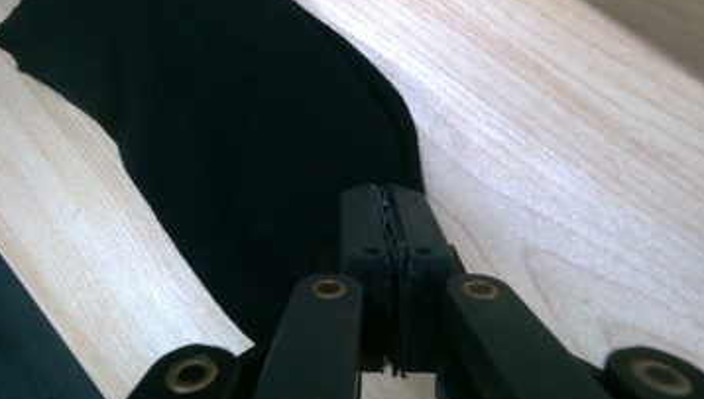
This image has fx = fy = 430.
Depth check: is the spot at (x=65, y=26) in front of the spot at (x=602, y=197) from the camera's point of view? No.
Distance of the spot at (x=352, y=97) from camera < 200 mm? Yes.
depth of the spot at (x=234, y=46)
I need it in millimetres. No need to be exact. 138
